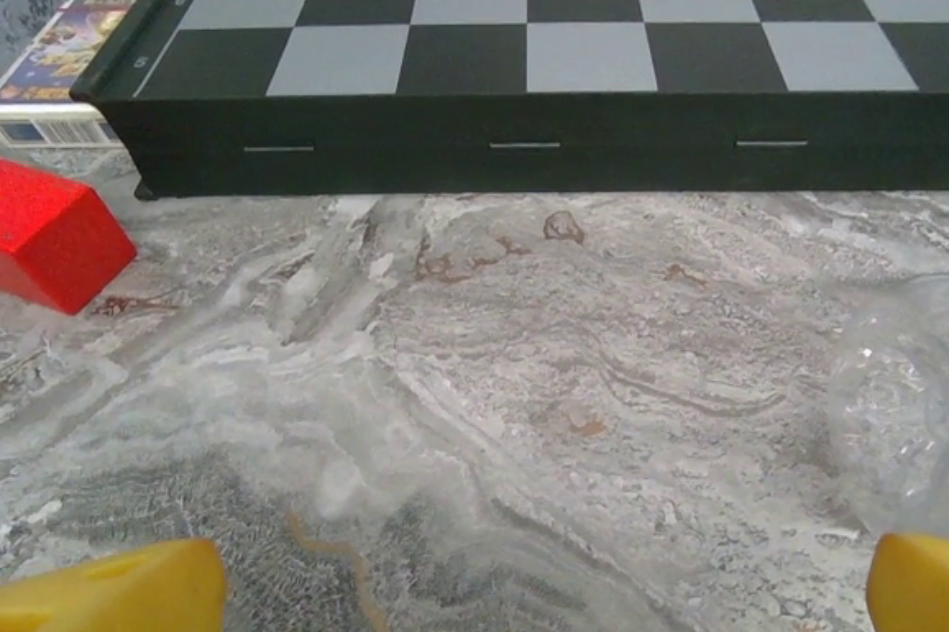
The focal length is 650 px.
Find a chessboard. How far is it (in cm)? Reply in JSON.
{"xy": [559, 135], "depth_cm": 20.4}
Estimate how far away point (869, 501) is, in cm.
14.6
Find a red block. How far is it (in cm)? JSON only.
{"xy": [58, 233], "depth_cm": 18.4}
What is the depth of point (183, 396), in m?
0.179
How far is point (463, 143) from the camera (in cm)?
20.7
